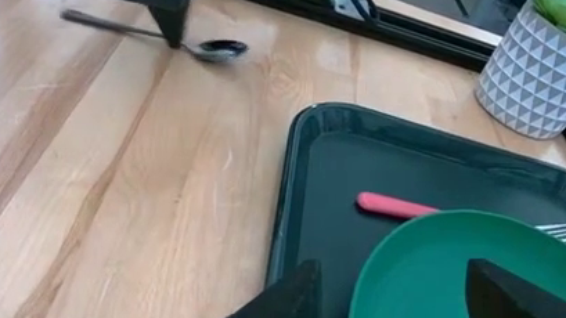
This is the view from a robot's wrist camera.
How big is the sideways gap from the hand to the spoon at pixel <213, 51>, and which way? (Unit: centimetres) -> I'd say 14.4 cm left.
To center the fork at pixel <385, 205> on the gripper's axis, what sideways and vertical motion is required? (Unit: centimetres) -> The gripper should go 1.8 cm right and 7.5 cm down.
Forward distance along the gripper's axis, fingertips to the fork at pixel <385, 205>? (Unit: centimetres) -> 24.3 cm or so.
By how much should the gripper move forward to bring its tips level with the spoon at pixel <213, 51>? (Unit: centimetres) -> Approximately 36.4 cm.
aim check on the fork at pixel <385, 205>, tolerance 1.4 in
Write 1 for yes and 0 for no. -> 0
